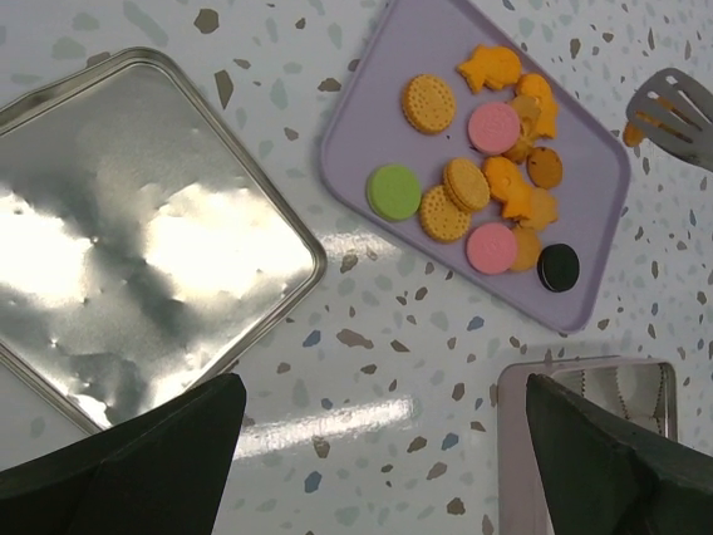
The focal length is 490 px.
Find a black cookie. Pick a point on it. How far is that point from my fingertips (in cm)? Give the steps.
Where the fingertips would meet: at (382, 382), depth ≈ 14.8 cm
Black cookie: at (556, 268), depth ≈ 46.3 cm
Ahead = object depth - fingertip depth = 46.3 - 14.8 = 31.5 cm
Right of the fingertips ≈ 14.7 cm
Down from the fingertips ≈ -5.6 cm
Distance = sqrt(ahead^2 + right^2 + down^2) = sqrt(31.5^2 + 14.7^2 + (-5.6)^2) = 35.2 cm
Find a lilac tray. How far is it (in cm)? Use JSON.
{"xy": [375, 123], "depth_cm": 38.5}
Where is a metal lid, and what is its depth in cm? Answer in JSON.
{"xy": [127, 235], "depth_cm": 30.0}
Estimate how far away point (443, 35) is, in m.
0.42
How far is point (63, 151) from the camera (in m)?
0.28
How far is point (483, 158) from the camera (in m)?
0.44
